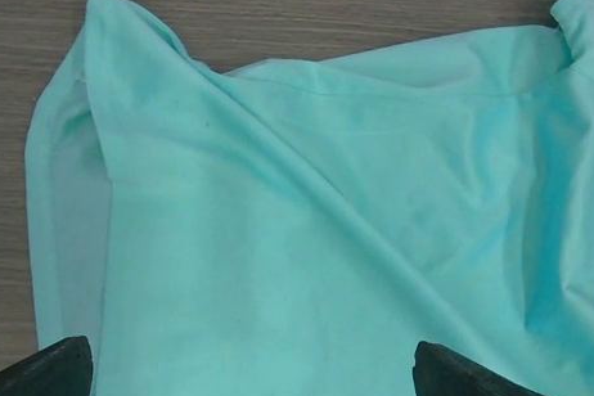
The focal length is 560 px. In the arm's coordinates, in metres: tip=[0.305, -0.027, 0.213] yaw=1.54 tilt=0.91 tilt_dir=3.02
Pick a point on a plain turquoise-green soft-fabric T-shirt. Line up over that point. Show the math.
Plain turquoise-green soft-fabric T-shirt: at (512, 193)
Where the gripper would land: (215, 321)
Gap right in the picture ≈ 0.193 m
Gap up in the picture ≈ 0.084 m
Picture right, in the arm's axes = (cos(yaw), sin(yaw)) = (cos(1.54), sin(1.54)) = (0.031, 1.000)
Picture up, in the arm's axes = (-sin(yaw), cos(yaw)) = (-1.000, 0.031)
Move = gap right × picture right + gap up × picture up = 0.193 × (0.031, 1.000) + 0.084 × (-1.000, 0.031) = (-0.078, 0.196) m
New position = tip + move = (0.305, -0.027) + (-0.078, 0.196) = (0.227, 0.169) m
Length of the move = √((-0.078)² + 0.196²) = 0.211 m
Lined up already (within 0.02 m)? 0.211 ≥ 0.02, so no
